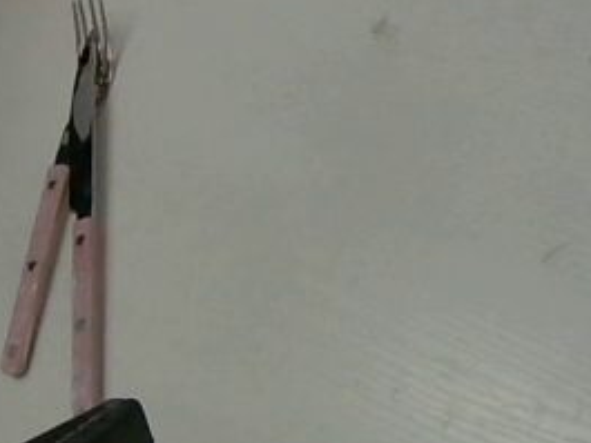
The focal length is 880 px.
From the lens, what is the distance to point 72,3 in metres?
0.557

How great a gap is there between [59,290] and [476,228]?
8.68 inches

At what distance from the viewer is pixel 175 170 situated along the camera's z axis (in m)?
0.466

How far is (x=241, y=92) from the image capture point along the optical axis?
1.534 feet

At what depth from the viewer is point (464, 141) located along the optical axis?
1.299ft

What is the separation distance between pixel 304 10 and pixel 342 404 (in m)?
0.215

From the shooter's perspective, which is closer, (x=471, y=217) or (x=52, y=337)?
(x=471, y=217)

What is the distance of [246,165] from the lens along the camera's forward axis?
446 mm

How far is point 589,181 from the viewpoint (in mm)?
360

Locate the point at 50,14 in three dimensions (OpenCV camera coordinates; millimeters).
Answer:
(-145, -124, 562)

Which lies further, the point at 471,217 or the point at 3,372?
the point at 3,372

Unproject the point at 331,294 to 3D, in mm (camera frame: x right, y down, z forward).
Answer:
(17, 33, 394)

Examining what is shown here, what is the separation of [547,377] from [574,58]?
14.7 centimetres

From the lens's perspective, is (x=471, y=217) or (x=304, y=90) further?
(x=304, y=90)

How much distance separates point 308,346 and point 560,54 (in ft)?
0.569

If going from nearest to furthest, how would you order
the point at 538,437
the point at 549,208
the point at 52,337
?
the point at 538,437, the point at 549,208, the point at 52,337

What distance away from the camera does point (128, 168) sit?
0.481 meters

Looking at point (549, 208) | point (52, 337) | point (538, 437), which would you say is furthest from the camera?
point (52, 337)

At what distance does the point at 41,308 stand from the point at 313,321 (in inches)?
6.14

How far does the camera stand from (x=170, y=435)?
40.0cm

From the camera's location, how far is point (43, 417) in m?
0.436

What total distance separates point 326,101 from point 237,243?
8.3cm

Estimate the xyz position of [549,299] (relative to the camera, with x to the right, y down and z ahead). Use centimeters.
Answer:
(10.3, 3.2, 34.7)
